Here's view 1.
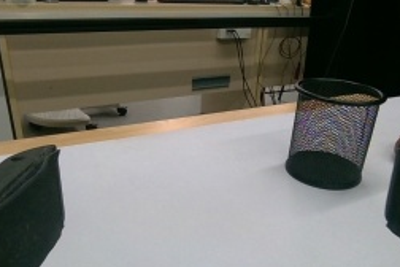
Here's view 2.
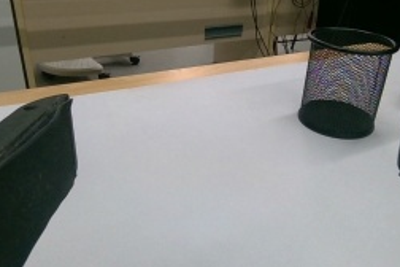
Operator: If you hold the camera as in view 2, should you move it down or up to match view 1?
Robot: Up.
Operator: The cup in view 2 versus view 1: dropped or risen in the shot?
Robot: Risen.
